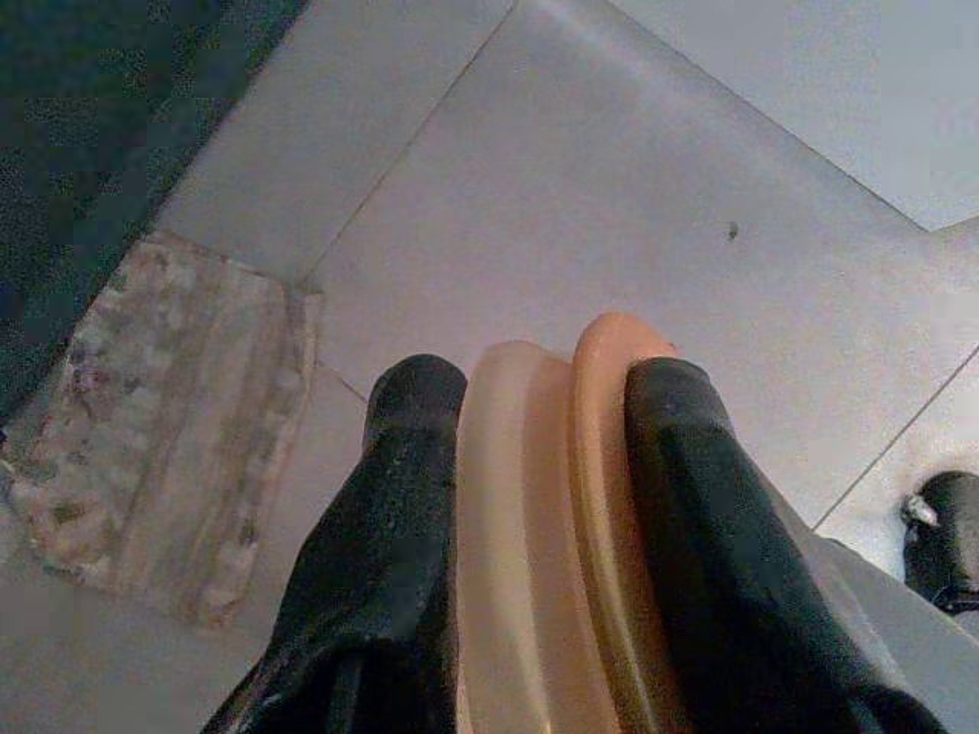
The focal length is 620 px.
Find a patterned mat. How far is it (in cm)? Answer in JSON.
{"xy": [170, 413], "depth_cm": 70.3}
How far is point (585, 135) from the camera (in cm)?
65.4
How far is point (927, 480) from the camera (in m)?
0.61
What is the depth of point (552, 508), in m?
0.08
